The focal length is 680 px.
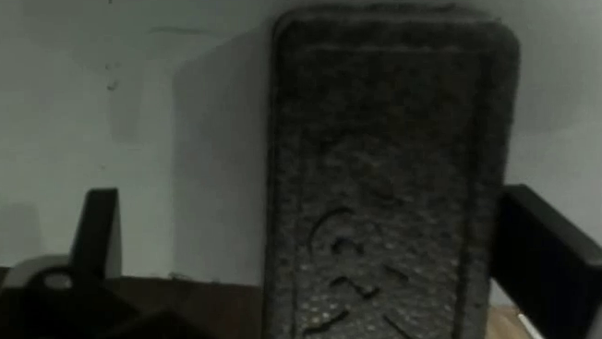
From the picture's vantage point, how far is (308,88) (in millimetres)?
147

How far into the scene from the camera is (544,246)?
0.15 metres

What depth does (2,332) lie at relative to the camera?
10.5cm

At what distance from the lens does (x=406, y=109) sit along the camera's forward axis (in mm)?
149

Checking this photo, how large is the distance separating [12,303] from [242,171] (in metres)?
0.09

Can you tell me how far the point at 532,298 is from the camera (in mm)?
152

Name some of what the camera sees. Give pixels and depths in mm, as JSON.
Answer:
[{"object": "dark grey eraser", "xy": [390, 159], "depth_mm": 151}]

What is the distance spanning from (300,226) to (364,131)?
25mm

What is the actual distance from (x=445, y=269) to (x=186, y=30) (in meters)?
0.09

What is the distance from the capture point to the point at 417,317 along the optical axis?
16.0 cm

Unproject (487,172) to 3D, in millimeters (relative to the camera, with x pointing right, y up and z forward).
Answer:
(38, 0, 152)

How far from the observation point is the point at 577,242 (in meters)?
0.14

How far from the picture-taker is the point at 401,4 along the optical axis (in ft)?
0.57

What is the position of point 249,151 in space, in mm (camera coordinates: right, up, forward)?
(-14, 5, 183)

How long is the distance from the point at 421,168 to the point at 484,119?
16mm
